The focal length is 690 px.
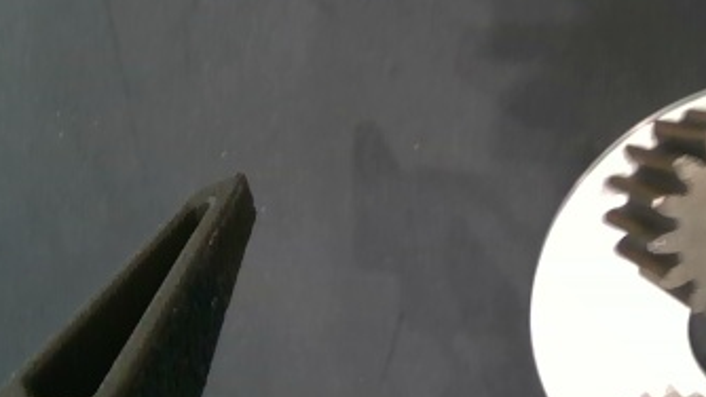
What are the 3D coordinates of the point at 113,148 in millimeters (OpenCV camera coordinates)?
(-71, -15, 221)

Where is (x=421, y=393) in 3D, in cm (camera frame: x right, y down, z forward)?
(2.3, 6.3, 21.8)

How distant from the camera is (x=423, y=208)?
0.652 ft

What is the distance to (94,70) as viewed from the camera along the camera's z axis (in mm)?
215

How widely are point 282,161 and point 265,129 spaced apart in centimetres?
1.0

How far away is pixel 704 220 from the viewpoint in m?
0.137

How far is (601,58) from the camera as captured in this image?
0.173 metres

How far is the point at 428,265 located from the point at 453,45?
64 millimetres

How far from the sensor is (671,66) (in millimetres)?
168

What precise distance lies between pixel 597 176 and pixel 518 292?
0.044 meters

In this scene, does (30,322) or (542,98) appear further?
(30,322)

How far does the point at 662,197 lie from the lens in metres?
0.143

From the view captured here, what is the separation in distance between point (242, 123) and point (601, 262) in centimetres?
11.0

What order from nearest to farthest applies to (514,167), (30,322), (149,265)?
(149,265) < (514,167) < (30,322)

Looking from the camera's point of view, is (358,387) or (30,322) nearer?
(358,387)

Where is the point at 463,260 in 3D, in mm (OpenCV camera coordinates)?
(33, 18, 200)

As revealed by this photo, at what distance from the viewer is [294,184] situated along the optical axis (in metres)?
0.207

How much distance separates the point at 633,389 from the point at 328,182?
0.108 meters

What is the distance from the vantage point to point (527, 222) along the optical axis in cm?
19.1

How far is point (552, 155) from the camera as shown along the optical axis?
184 mm

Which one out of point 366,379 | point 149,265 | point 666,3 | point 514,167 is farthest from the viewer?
point 366,379

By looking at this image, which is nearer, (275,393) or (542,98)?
(542,98)

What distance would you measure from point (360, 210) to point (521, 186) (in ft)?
0.156
